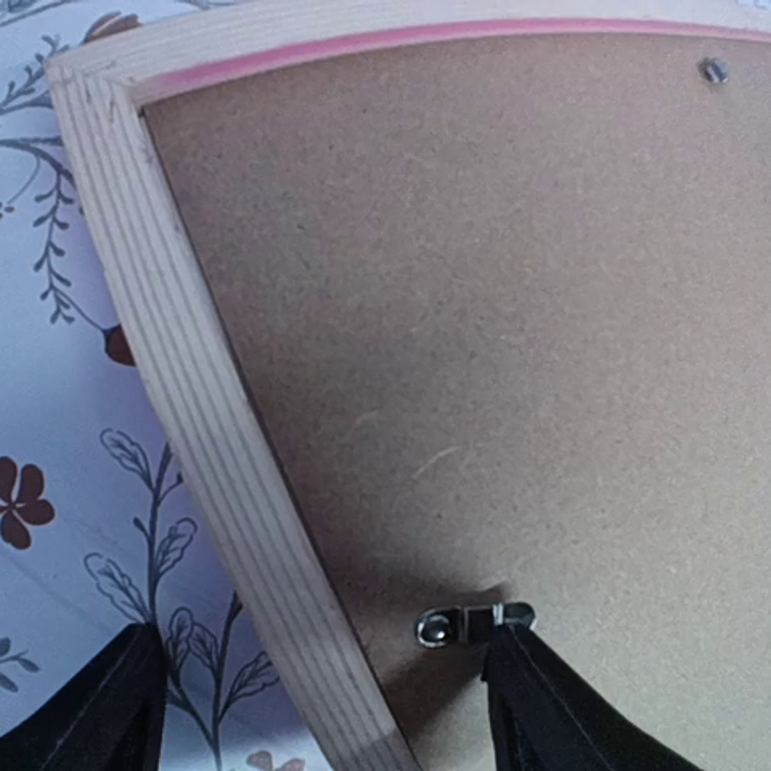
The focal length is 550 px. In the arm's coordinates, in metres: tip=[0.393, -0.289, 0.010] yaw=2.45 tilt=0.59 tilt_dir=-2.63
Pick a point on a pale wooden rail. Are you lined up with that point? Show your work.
Pale wooden rail: at (193, 403)
Where the gripper would land: (326, 655)
Gap right in the picture ≈ -0.023 m
Gap up in the picture ≈ 0.047 m
Picture right, in the arm's axes = (cos(yaw), sin(yaw)) = (cos(2.45), sin(2.45)) = (-0.770, 0.638)
Picture up, in the arm's axes = (-sin(yaw), cos(yaw)) = (-0.638, -0.770)
Move = gap right × picture right + gap up × picture up = -0.023 × (-0.770, 0.638) + 0.047 × (-0.638, -0.770) = (-0.012, -0.051) m
New position = tip + move = (0.393, -0.289) + (-0.012, -0.051) = (0.381, -0.340) m
Distance to move = √((-0.012)² + (-0.051)²) = 0.052 m
Lined up (within 0.02 m)? 0.052 ≥ 0.02, so no
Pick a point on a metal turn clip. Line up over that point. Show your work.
Metal turn clip: at (473, 624)
Where the gripper would land: (326, 655)
Gap right in the picture ≈ 0.028 m
Gap up in the picture ≈ 0.005 m
Picture right, in the arm's axes = (cos(yaw), sin(yaw)) = (cos(2.45), sin(2.45)) = (-0.770, 0.638)
Picture up, in the arm's axes = (-sin(yaw), cos(yaw)) = (-0.638, -0.770)
Move = gap right × picture right + gap up × picture up = 0.028 × (-0.770, 0.638) + 0.005 × (-0.638, -0.770) = (-0.025, 0.014) m
New position = tip + move = (0.393, -0.289) + (-0.025, 0.014) = (0.368, -0.275) m
Distance to move = √((-0.025)² + 0.014²) = 0.029 m
Lined up to begin with (within 0.02 m)? 0.029 ≥ 0.02, so no
